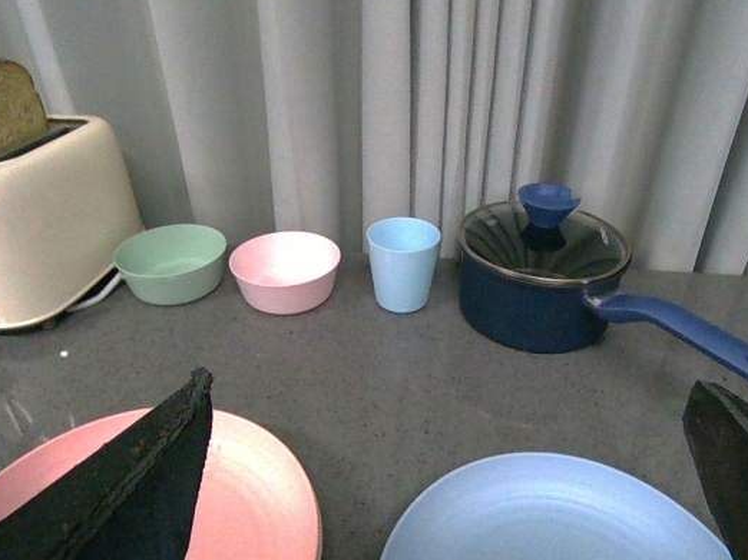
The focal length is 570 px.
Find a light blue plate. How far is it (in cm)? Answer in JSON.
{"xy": [562, 536], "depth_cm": 37.4}
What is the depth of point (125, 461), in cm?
7.5
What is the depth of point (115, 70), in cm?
64.6
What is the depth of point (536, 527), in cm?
37.8
